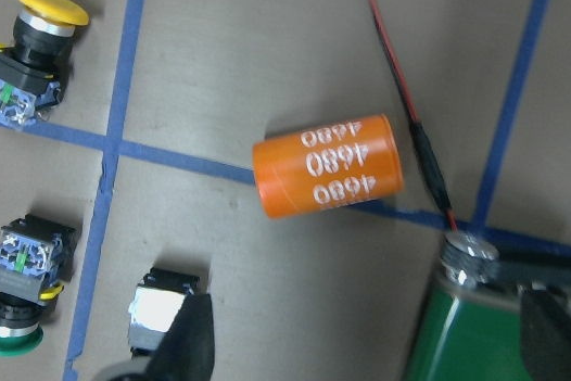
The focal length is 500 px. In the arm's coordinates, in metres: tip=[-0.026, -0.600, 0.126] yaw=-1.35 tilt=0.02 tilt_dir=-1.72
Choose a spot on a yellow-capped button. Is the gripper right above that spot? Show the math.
Yellow-capped button: at (53, 7)
Spot straight below the gripper: (344, 207)
Gap right in the picture ~ -0.148 m
Gap up in the picture ~ 0.108 m
Picture right, in the arm's axes = (cos(yaw), sin(yaw)) = (cos(-1.35), sin(-1.35)) = (0.219, -0.976)
Picture up, in the arm's axes = (-sin(yaw), cos(yaw)) = (0.976, 0.219)
Move = gap right * picture right + gap up * picture up = -0.148 * (0.219, -0.976) + 0.108 * (0.976, 0.219) = (0.073, 0.168) m
Goal = tip + move = (-0.026, -0.600) + (0.073, 0.168) = (0.047, -0.432) m
Length of the move = sqrt(0.073**2 + 0.168**2) = 0.183 m
Lined up (within 0.02 m)? 0.183 >= 0.02, so no
